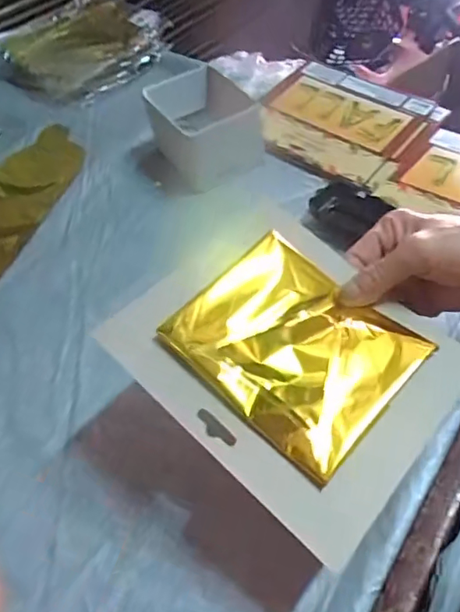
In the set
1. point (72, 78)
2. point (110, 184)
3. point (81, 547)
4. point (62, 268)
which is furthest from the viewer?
point (72, 78)

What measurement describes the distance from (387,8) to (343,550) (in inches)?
47.88

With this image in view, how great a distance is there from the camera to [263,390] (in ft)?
1.026

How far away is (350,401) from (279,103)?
0.451 metres

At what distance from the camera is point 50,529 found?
0.391 m

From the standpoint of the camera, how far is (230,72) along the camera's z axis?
26.86 inches

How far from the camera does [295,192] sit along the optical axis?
57.6 cm

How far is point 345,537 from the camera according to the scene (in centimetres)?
28.1

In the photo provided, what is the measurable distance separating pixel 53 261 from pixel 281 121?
1.015 feet

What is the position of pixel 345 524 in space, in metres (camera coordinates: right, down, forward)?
(0.063, 0.116, 0.284)

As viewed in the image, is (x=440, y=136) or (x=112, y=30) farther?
(x=112, y=30)

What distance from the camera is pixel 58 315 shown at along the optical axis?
1.656 ft

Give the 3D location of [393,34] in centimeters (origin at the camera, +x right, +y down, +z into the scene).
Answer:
(41.7, -69.6, 124.3)

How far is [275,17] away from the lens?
3.522ft

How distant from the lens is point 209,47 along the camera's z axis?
117.3 cm

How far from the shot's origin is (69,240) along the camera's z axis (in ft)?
1.856

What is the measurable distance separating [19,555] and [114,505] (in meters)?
0.067

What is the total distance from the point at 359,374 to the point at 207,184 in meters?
0.346

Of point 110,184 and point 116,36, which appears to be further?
point 116,36

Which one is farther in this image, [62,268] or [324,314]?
[62,268]

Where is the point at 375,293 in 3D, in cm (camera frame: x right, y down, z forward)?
(10.0, -0.9, 34.9)

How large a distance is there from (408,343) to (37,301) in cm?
35.1

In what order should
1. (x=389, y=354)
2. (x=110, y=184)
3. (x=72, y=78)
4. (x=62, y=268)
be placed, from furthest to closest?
1. (x=72, y=78)
2. (x=110, y=184)
3. (x=62, y=268)
4. (x=389, y=354)
